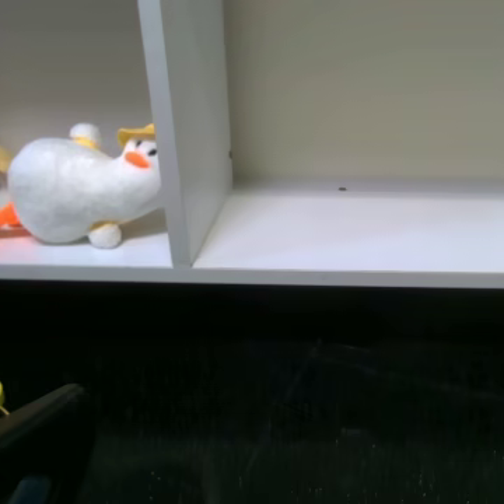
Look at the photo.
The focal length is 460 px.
Prompt: When the gripper slides sideways to push the white goose plush, which side of the gripper trails, left or right, from the camera's view?
Response: right

Prompt: If the picture stays fixed, which way must the frame move to put the white goose plush in the centre, right or left?
Response: left

